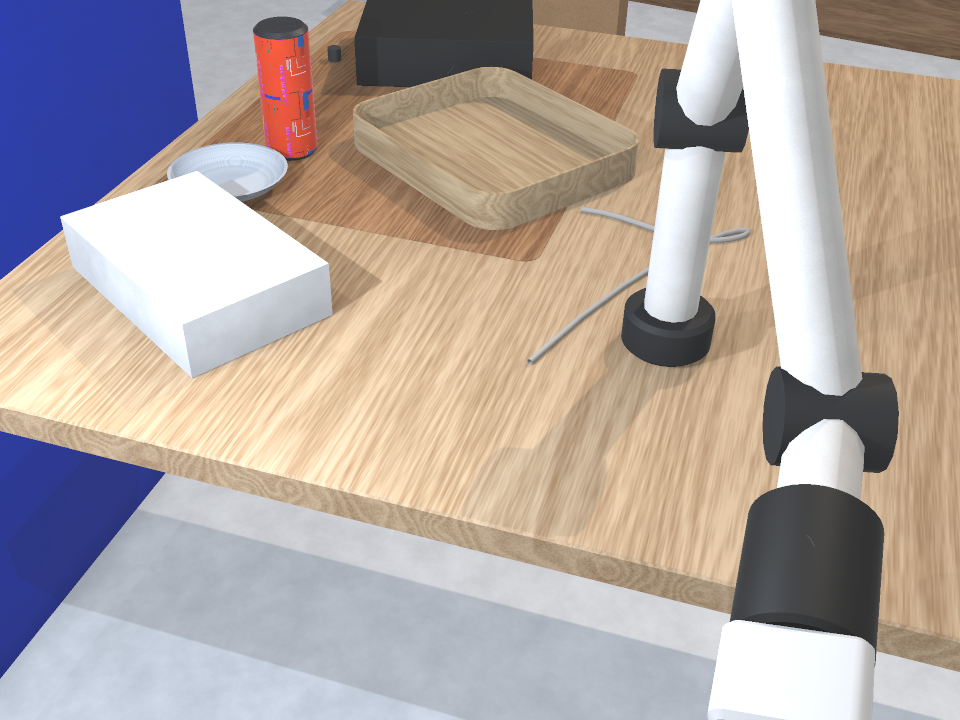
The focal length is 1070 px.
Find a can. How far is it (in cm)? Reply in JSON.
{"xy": [286, 86], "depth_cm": 104.7}
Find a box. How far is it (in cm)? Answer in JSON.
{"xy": [441, 39], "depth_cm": 121.8}
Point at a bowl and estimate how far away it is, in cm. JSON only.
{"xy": [234, 167], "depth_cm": 107.5}
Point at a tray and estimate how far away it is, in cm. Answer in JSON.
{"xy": [495, 146], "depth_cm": 112.9}
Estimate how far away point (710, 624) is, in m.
1.596
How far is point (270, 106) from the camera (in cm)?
106.3
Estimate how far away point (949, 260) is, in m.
0.972
